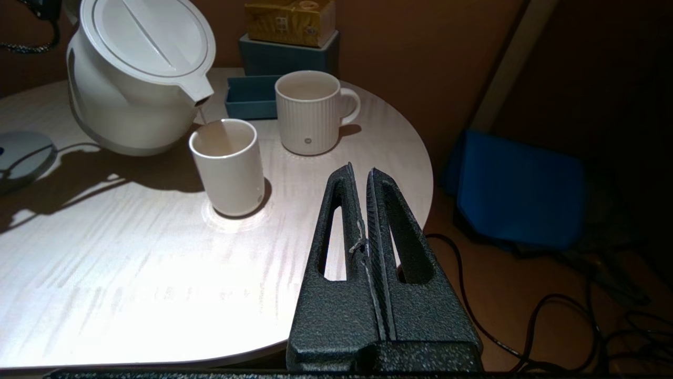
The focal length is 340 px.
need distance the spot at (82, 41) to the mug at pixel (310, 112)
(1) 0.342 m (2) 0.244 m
2
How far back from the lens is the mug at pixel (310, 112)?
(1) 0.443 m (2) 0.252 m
1
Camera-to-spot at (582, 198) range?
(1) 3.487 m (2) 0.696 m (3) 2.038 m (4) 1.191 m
2
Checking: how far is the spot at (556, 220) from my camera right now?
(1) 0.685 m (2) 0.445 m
1
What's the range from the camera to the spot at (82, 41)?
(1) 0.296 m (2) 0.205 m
1
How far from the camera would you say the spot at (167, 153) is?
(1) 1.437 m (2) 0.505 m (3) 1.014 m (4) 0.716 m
2
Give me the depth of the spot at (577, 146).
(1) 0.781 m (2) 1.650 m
1
